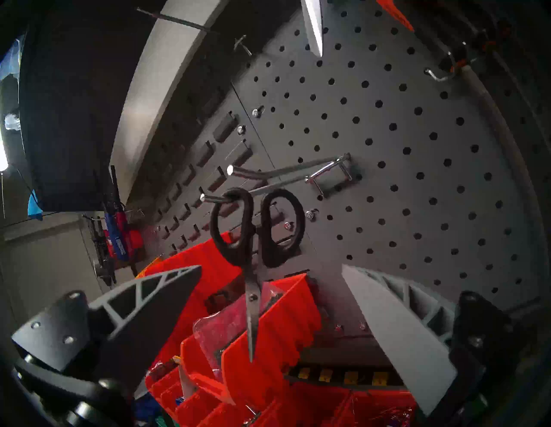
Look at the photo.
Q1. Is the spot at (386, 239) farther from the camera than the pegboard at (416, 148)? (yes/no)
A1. Yes

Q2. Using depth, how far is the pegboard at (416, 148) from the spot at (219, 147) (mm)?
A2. That's roughly 270 mm.

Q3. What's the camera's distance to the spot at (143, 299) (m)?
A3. Roughly 0.071 m from the viewpoint.

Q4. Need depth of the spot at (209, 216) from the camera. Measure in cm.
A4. I'd say 38.8 cm.

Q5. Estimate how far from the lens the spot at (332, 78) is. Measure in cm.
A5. 20.1 cm or so.

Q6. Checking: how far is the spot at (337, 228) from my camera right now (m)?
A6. 0.237 m, roughly.

